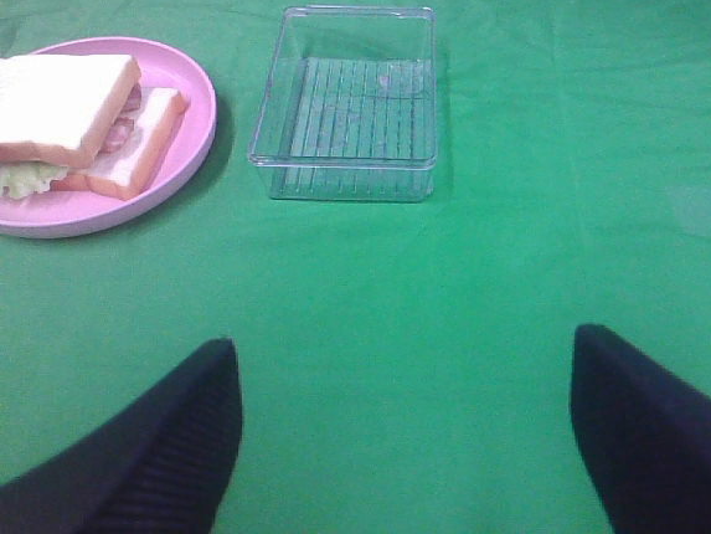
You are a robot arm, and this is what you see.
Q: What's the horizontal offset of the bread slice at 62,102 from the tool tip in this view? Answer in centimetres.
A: left: 23.6 centimetres
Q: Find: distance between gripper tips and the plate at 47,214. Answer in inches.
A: about 15.9 inches
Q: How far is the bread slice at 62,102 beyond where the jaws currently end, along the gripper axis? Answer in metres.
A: about 0.358 metres
